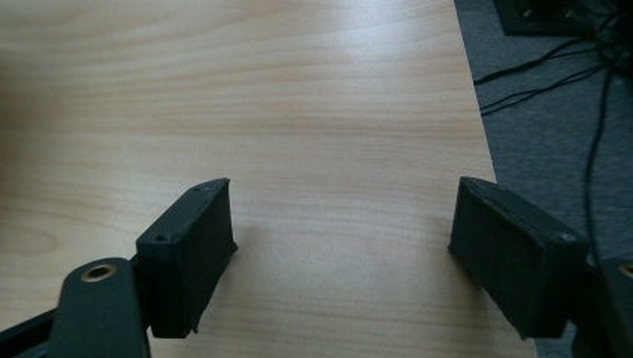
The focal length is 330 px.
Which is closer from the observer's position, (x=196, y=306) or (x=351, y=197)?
(x=196, y=306)

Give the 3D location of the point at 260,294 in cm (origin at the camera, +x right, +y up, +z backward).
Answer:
(-1.7, -3.6, -10.1)

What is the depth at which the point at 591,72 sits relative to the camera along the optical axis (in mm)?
1149

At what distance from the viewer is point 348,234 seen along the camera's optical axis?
0.360ft

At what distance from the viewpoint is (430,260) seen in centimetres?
10.4

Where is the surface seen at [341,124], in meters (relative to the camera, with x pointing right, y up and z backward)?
(0.010, 0.022, -0.133)

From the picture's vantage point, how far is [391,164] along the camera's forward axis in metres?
0.12

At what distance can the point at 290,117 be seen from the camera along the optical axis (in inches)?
5.38

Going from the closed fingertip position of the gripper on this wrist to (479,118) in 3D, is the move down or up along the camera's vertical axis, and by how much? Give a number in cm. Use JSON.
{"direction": "up", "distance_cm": 3.1}

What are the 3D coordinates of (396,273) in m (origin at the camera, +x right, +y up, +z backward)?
(0.026, -0.030, -0.103)

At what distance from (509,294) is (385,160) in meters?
0.07

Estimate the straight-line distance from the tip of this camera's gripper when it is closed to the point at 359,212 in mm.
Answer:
8

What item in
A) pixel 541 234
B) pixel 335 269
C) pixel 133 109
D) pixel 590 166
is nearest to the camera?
pixel 541 234

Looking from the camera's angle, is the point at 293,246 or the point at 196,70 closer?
the point at 293,246

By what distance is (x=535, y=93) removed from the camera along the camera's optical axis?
110.9cm

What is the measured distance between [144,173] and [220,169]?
0.098 feet

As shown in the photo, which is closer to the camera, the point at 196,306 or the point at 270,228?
the point at 196,306

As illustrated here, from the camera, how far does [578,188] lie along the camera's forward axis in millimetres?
921

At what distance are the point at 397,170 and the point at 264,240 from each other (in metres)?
0.06

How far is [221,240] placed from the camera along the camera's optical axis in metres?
0.08

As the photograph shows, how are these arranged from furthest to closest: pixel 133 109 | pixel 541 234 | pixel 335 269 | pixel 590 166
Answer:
pixel 590 166
pixel 133 109
pixel 335 269
pixel 541 234

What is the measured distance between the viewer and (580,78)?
1138mm

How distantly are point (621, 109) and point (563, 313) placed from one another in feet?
4.60

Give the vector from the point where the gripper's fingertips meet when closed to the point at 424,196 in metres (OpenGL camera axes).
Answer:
(0.030, 0.000, -0.003)

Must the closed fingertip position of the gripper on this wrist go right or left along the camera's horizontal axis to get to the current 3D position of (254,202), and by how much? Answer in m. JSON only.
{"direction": "left", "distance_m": 0.031}

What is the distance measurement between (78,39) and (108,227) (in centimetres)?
11.7
